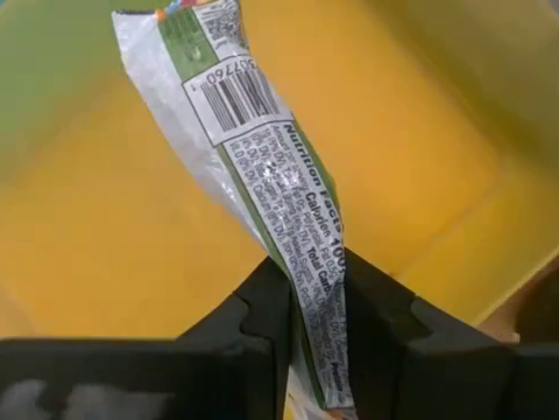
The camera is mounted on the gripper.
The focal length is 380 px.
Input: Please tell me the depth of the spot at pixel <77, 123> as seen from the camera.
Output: 19.0 cm
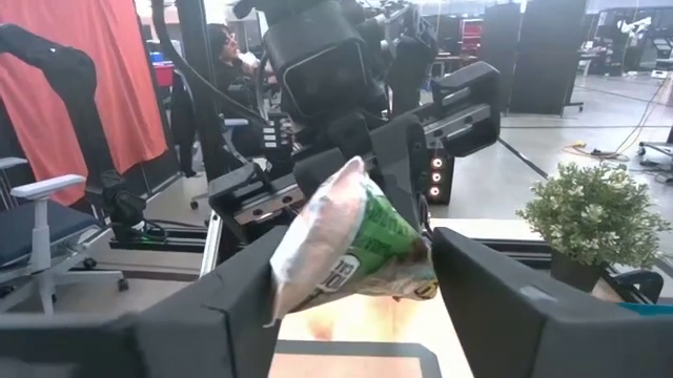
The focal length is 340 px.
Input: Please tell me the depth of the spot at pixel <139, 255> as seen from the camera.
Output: 218.4 cm
